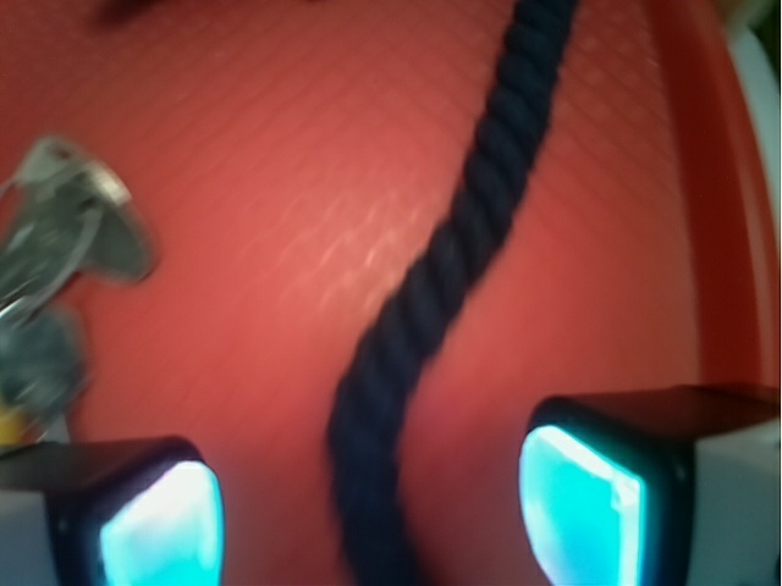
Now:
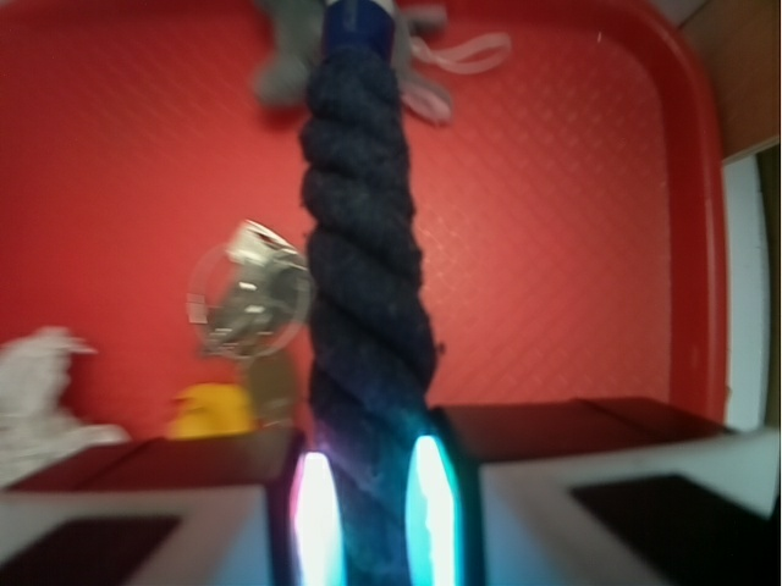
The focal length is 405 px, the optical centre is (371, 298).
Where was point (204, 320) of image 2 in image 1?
out of view
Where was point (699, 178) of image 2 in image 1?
[701, 26]
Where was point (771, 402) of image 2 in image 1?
out of view
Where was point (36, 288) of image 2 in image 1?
out of view
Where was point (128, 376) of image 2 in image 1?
out of view
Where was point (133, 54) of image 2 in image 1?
out of view
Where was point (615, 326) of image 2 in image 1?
[594, 262]
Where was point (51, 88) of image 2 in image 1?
out of view
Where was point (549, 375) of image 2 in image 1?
[484, 349]
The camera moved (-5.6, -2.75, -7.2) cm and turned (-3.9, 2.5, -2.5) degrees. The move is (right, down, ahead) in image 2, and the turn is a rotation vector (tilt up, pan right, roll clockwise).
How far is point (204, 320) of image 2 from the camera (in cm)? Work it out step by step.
Match in image 1: out of view, so can't triangulate
Estimated depth ≈ 17.6 cm
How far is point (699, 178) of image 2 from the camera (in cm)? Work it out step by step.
Match in image 1: (701, 26)
Lens distortion: too large to triangulate
Estimated depth ≈ 17.4 cm
